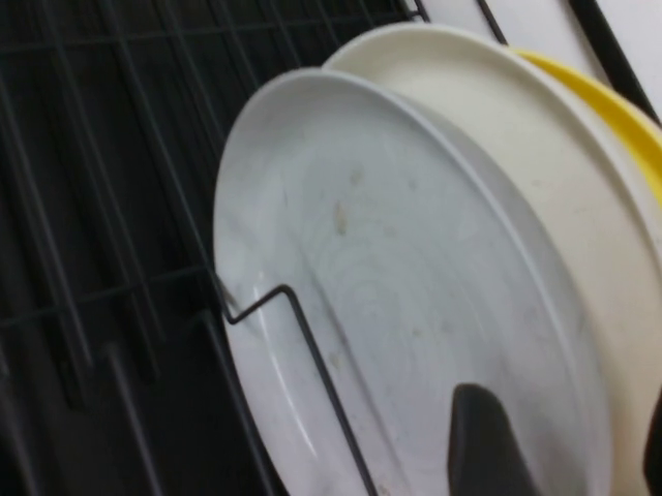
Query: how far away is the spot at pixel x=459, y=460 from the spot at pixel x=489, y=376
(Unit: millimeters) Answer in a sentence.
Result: The estimated distance from the spot at pixel x=459, y=460 to the spot at pixel x=489, y=376 is 93 millimeters.
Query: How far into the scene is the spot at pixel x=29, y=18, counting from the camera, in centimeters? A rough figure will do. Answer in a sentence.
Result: In camera coordinates, the spot at pixel x=29, y=18 has a depth of 32 centimeters.
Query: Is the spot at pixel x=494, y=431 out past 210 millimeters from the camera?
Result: No.
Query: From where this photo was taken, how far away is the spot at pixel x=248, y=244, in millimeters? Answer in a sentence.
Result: From where the picture was taken, the spot at pixel x=248, y=244 is about 263 millimeters away.
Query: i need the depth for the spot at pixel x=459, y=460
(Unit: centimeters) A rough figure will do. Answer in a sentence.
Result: In this image, the depth of the spot at pixel x=459, y=460 is roughly 9 centimeters.
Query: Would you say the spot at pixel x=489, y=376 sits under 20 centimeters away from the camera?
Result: Yes.
